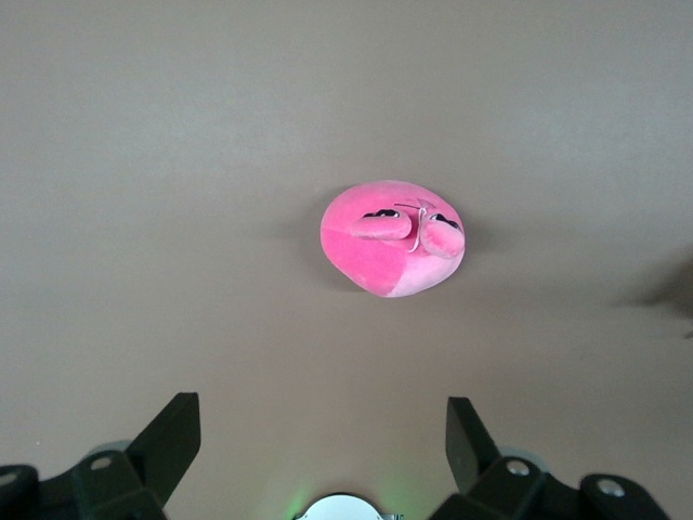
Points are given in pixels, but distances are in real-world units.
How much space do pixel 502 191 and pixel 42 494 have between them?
0.608m

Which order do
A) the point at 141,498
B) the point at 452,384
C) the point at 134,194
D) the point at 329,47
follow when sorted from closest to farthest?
the point at 141,498, the point at 329,47, the point at 134,194, the point at 452,384

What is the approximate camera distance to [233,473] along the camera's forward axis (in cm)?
70.8

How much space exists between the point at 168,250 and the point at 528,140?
1.817 feet

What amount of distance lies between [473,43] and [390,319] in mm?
407

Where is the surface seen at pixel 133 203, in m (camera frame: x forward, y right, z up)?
(0.624, -0.322, 0.092)

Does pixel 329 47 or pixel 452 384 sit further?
pixel 452 384

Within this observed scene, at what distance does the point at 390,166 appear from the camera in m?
0.603

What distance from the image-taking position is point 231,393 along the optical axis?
678mm

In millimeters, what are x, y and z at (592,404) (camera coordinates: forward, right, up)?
(665, 389, -224)

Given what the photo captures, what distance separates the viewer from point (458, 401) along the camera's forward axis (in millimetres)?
153

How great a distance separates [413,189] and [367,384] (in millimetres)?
322

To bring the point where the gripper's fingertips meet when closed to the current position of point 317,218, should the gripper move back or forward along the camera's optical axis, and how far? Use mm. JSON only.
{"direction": "forward", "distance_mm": 456}

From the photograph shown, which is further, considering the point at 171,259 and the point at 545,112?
the point at 171,259

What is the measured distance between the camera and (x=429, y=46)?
571 millimetres

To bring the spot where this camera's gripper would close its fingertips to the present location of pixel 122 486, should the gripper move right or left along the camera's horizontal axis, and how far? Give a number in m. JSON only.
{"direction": "left", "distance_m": 0.042}

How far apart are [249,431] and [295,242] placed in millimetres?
327

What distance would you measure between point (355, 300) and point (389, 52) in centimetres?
35.6

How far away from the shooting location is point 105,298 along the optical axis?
2.147 ft

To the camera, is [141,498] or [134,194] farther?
[134,194]

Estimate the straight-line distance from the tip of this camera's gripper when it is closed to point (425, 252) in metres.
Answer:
0.342

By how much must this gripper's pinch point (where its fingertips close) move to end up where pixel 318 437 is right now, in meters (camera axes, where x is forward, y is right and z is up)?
(0.525, -0.040, -0.222)

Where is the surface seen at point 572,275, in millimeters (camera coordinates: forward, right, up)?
(627, 335, -17)

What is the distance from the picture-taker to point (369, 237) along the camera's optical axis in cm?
44.5

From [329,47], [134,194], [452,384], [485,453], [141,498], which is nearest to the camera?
[141,498]

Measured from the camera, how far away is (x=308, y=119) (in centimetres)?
59.4

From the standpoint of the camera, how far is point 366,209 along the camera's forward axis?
0.497 m
